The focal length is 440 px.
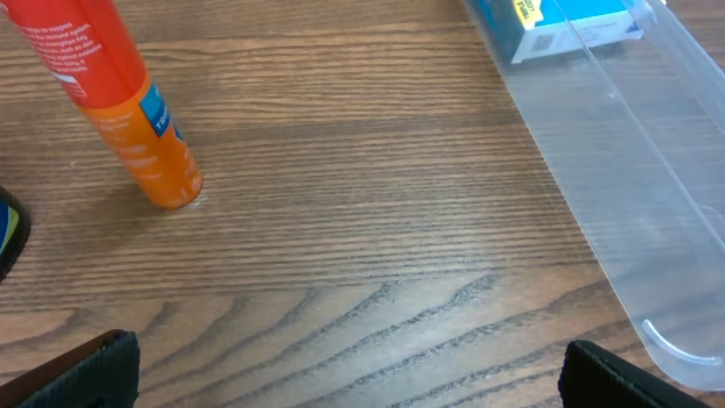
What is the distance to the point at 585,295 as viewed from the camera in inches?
7.81

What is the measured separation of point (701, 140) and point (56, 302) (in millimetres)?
319

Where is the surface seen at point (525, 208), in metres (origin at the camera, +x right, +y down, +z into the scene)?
(0.079, 0.002, 0.217)

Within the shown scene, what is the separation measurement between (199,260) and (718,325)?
228mm

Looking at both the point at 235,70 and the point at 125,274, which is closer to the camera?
the point at 125,274

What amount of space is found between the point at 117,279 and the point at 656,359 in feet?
0.764

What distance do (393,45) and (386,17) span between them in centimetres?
2.5

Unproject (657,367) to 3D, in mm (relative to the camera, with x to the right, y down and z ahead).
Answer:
(122, 68, 185)

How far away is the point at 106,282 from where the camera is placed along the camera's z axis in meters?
0.192

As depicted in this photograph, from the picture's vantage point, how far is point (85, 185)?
0.701 feet

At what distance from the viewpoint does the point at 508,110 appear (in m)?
0.245

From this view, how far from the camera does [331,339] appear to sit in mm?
185

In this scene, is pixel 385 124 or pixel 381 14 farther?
pixel 381 14

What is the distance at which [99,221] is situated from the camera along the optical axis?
8.07 inches

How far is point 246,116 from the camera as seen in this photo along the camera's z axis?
23.7 cm

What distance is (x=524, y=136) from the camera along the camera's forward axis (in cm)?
23.8

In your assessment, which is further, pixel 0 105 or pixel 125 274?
pixel 0 105

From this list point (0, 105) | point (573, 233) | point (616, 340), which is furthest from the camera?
point (0, 105)

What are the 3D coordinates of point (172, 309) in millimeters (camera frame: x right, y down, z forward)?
(-82, 45, 188)

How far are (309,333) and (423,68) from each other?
163 mm

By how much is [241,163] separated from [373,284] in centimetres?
9.1

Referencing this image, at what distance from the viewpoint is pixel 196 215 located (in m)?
0.209

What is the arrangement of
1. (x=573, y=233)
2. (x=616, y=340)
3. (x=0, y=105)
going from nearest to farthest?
(x=616, y=340) → (x=573, y=233) → (x=0, y=105)
